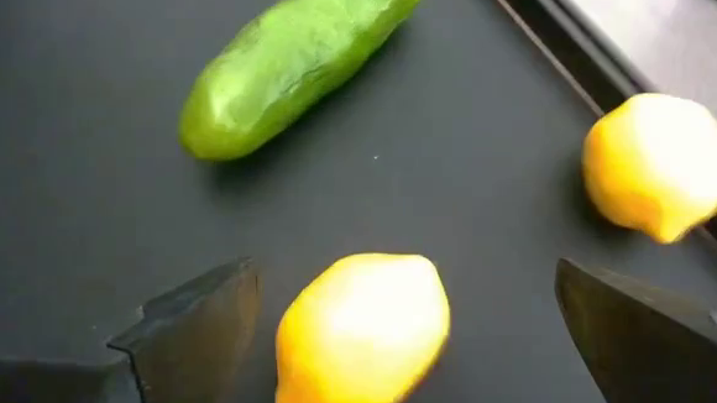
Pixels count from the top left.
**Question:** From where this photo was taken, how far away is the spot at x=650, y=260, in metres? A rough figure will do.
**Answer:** 0.19

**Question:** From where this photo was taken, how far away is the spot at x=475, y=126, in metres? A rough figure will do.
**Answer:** 0.22

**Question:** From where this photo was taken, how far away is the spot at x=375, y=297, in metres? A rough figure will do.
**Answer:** 0.13

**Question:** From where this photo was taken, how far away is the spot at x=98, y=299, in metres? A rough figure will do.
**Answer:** 0.17

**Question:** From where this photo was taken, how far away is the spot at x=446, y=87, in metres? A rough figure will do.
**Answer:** 0.23

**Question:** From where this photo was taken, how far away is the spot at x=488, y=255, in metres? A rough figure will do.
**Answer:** 0.18

